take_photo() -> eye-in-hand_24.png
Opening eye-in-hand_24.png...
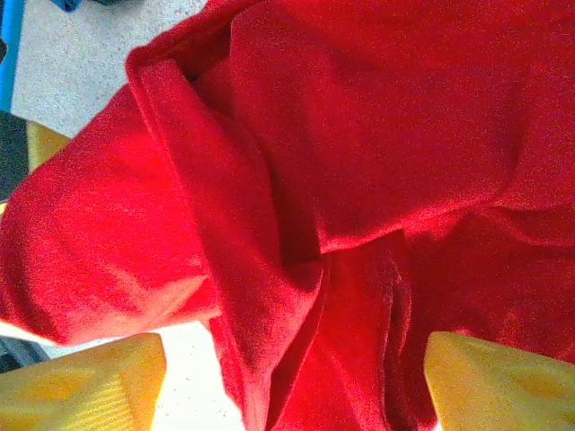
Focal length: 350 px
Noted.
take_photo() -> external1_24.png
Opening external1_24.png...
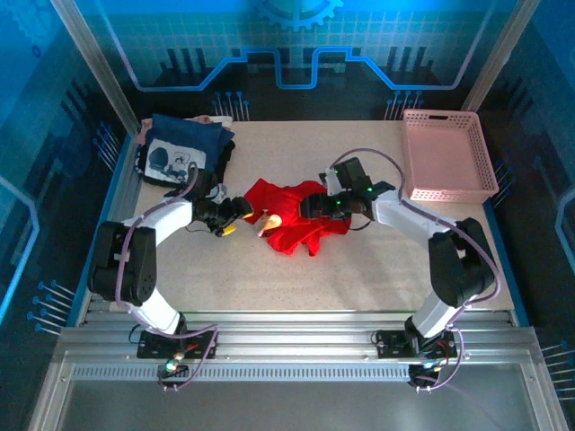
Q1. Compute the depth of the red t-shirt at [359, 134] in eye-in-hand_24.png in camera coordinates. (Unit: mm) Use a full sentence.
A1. From the look of it, the red t-shirt at [359, 134] in eye-in-hand_24.png is 114 mm from the camera.

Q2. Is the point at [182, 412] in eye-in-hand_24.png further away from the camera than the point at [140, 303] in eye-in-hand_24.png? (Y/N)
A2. Y.

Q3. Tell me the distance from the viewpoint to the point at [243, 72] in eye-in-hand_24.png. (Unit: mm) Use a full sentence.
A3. From the lens, the point at [243, 72] in eye-in-hand_24.png is about 117 mm away.

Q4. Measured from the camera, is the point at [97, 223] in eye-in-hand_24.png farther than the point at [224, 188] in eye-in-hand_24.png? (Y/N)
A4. Y.

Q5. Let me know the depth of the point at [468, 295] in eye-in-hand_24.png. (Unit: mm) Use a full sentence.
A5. From the look of it, the point at [468, 295] in eye-in-hand_24.png is 125 mm from the camera.

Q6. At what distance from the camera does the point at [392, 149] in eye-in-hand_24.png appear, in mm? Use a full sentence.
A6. The point at [392, 149] in eye-in-hand_24.png is at a depth of 113 mm.

